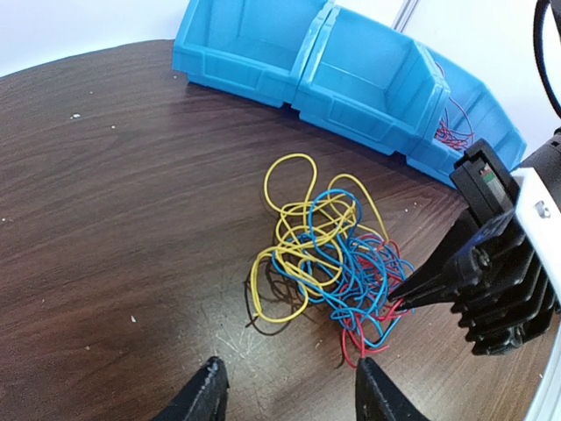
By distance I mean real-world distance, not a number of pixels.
| distance between the point at (387, 124) and the point at (235, 173) | 177 mm |
| direct distance the point at (486, 340)–the point at (416, 89) | 353 mm |
| the point at (477, 93) to the point at (475, 55) straight line | 248 mm |
| depth of the point at (416, 89) | 333 mm |
| nearer the camera, the point at (486, 340) or the point at (475, 55) | the point at (486, 340) |
| the point at (387, 124) depth | 308 mm |
| the point at (235, 173) depth from viewpoint | 269 mm |
